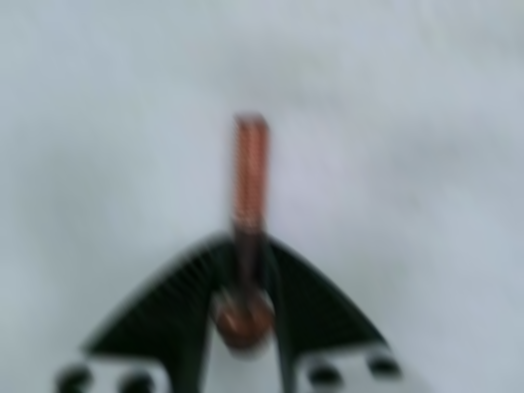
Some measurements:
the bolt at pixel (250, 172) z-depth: 11.1 centimeters
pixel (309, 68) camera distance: 10.4 centimeters
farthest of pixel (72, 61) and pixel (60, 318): Pixel (60, 318)
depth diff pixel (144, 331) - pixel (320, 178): -2.8 centimeters
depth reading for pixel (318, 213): 12.0 centimeters
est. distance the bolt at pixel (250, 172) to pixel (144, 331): 5.1 centimeters
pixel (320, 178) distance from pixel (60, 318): 11.8 centimeters
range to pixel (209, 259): 11.5 centimeters
